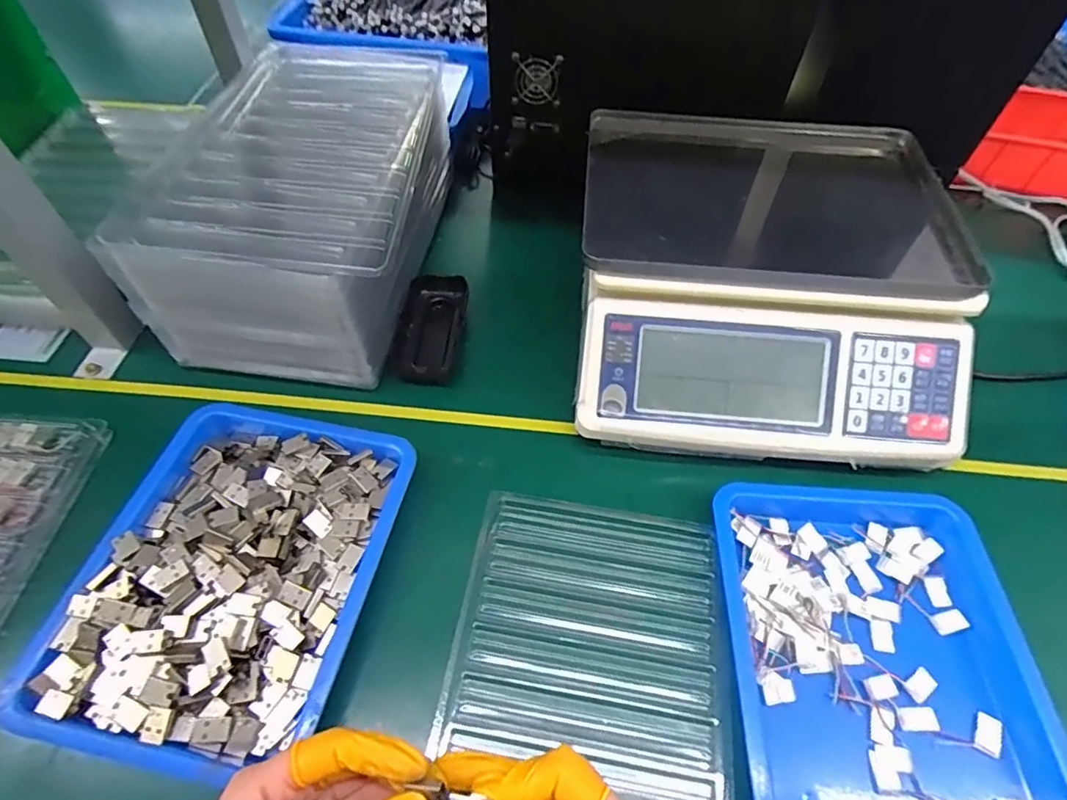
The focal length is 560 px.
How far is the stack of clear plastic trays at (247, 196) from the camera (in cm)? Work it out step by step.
Edges: (93, 234), (434, 234)
Real size ~ 29.5 cm
Size in pixels = 434 - 93 = 341 px
Distance from the camera = focal length * real size / size in pixels = 560 * 29.5 / 341 = 48.4 cm
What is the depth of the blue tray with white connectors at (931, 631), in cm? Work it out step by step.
Edges: (741, 723), (1062, 725)
Real size ~ 19.3 cm
Size in pixels = sqrt((1062 - 741)**2 + (725 - 723)**2) = 321 px
Distance from the camera = focal length * real size / size in pixels = 560 * 19.3 / 321 = 33.7 cm
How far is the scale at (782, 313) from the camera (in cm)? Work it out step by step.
Edges: (582, 284), (990, 284)
Real size ~ 32.9 cm
Size in pixels = 990 - 582 = 408 px
Distance from the camera = focal length * real size / size in pixels = 560 * 32.9 / 408 = 45.2 cm
